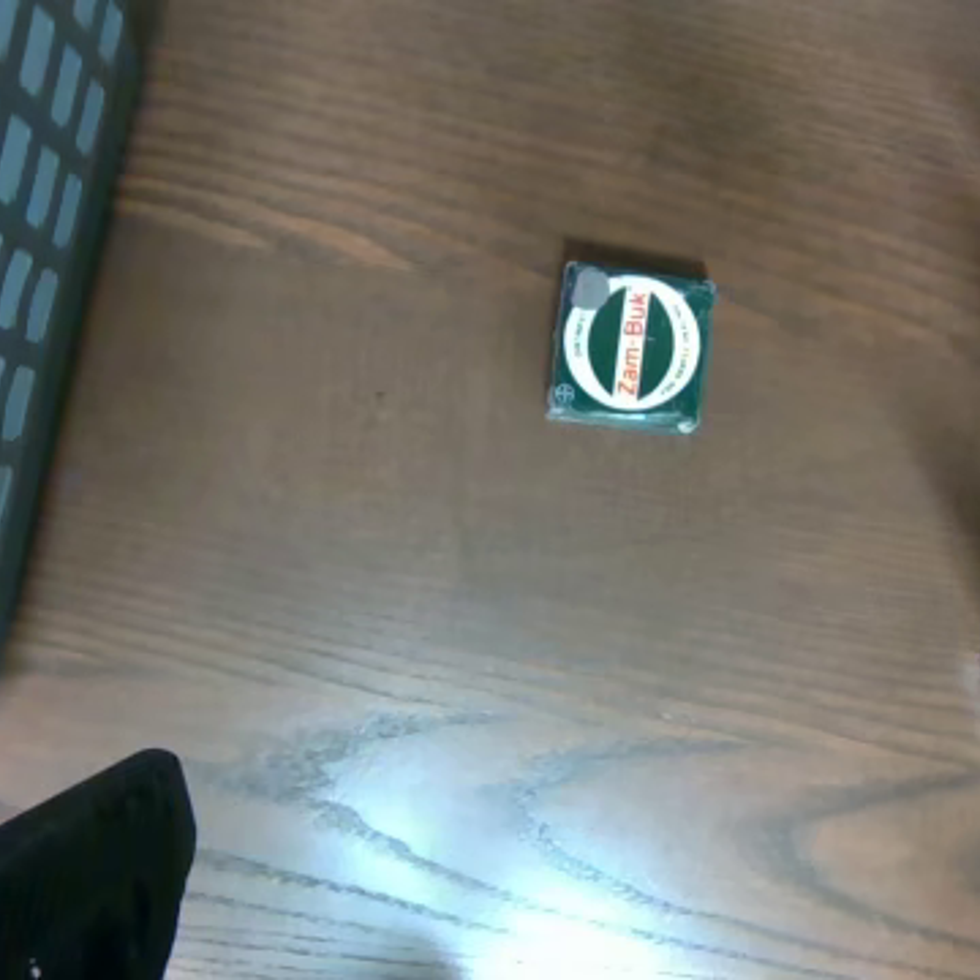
Estimate the camera's range to the small green Zam-Buk box at (638, 314). Use cm.
Answer: 36.3 centimetres
How about the small green Zam-Buk box at (638, 314), does it exceed 14 centimetres across? Return a boolean.
Answer: False
